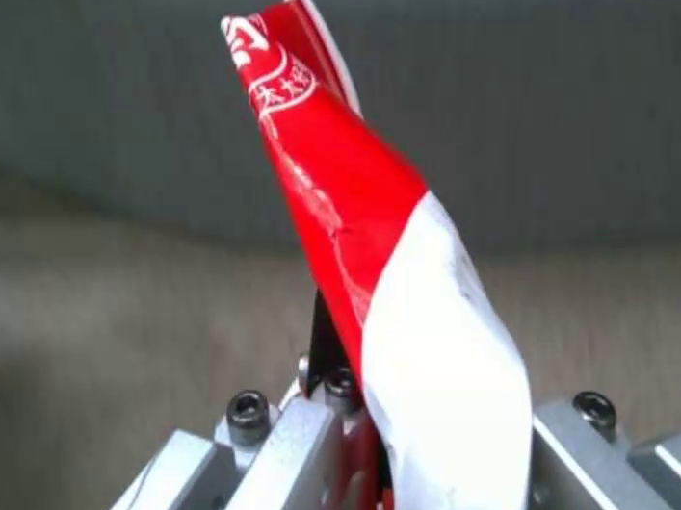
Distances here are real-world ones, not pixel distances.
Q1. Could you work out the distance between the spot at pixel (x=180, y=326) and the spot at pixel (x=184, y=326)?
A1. 0.004 m

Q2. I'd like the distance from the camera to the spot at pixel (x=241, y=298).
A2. 0.438 m

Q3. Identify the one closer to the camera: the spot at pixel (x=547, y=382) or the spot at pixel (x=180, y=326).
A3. The spot at pixel (x=547, y=382)

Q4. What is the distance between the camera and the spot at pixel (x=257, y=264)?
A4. 0.459 m

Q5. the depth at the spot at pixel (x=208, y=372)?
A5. 0.397 m

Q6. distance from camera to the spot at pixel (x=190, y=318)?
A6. 0.431 m

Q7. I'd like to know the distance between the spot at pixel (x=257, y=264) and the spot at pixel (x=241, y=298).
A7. 0.034 m

